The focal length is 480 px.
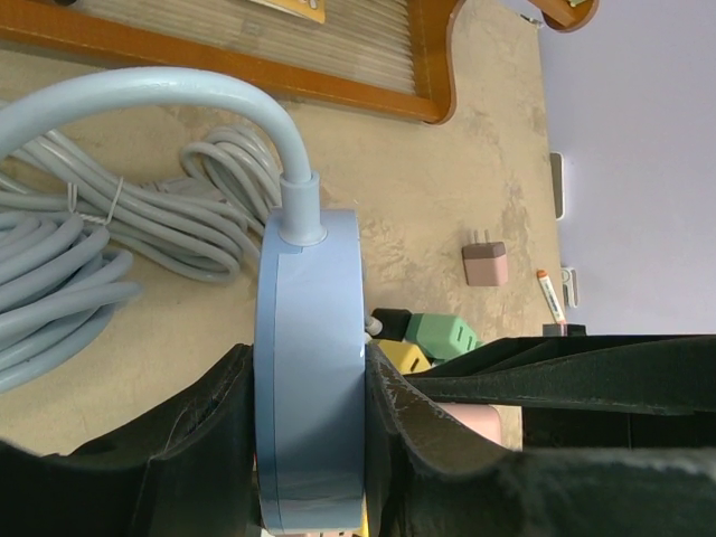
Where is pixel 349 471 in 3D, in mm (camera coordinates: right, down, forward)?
(-2, 50, 118)

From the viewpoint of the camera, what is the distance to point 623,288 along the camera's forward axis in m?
0.73

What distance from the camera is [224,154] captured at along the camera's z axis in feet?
0.94

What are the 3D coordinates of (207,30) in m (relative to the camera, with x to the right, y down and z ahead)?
(-0.103, -0.162, 0.323)

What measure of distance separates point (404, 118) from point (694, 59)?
0.45m

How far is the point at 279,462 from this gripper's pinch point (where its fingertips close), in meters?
0.04

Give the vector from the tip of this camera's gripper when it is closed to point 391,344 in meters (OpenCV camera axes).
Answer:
(0.039, 0.030, 0.212)

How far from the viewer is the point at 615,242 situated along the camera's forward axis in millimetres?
731

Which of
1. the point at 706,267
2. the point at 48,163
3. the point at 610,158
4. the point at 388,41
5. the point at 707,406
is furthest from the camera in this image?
the point at 610,158

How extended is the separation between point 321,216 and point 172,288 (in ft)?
0.64

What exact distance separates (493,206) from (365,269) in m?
0.25

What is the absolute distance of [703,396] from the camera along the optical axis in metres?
0.14

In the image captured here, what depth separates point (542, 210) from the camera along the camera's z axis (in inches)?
28.44

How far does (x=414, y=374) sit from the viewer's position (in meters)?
0.20

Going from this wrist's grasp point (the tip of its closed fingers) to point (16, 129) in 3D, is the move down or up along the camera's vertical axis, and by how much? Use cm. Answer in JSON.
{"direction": "up", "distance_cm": 5.1}

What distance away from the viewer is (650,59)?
0.68 metres

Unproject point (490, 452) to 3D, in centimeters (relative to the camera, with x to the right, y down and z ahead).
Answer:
(1.9, 2.6, 6.9)

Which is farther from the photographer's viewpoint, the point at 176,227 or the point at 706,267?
the point at 706,267

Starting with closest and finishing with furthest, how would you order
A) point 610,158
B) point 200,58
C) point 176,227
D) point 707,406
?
1. point 707,406
2. point 176,227
3. point 200,58
4. point 610,158

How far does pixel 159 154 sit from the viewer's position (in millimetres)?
294

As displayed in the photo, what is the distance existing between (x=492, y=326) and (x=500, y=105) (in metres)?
0.29

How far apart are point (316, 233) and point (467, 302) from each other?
0.45 metres

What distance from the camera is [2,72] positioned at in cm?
23.5

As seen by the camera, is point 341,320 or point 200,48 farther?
point 200,48

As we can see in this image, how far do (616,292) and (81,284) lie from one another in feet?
2.43

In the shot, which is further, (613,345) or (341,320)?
(613,345)

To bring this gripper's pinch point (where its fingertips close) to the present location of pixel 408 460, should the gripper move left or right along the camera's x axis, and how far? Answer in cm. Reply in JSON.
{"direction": "right", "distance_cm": 2.1}
